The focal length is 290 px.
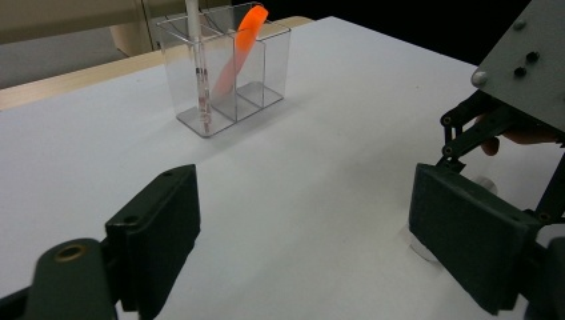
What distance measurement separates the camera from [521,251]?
0.064 m

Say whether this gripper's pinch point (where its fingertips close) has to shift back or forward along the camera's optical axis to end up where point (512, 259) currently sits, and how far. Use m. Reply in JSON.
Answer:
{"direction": "back", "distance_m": 0.048}

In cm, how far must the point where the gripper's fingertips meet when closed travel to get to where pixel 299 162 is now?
17.4

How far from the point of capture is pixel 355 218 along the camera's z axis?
9.45 inches

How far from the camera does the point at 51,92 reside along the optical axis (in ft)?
1.265

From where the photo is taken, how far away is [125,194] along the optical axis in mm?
241

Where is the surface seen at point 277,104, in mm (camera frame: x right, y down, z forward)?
(-4, -68, 361)

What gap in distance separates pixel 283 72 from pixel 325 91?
79 millimetres

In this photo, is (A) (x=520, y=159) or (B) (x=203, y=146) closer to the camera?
(B) (x=203, y=146)

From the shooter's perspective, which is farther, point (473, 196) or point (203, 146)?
point (203, 146)

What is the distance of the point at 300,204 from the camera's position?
0.808ft

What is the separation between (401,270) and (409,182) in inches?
3.79

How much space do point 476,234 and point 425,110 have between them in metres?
0.344

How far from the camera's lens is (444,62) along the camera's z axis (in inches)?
19.68

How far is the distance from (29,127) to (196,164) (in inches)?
7.27

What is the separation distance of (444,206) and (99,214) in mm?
239

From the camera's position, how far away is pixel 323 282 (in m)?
0.198

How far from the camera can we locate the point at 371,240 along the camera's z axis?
22.5cm

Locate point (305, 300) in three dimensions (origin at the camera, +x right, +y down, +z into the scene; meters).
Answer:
(0.016, 0.092, 0.188)

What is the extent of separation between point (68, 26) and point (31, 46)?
92.6cm

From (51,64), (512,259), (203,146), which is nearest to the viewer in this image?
(512,259)

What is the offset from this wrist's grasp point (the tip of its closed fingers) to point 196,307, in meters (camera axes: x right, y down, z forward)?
(-0.063, 0.086, 0.067)

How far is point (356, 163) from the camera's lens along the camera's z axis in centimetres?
29.1

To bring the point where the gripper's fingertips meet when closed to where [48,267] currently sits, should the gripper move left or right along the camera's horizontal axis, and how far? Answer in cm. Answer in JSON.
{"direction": "left", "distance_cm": 5.7}

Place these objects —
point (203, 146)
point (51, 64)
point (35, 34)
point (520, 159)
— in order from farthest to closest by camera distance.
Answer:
1. point (51, 64)
2. point (35, 34)
3. point (520, 159)
4. point (203, 146)

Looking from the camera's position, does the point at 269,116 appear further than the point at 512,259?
Yes

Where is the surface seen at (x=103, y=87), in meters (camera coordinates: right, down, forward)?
(-0.226, -0.092, 0.364)
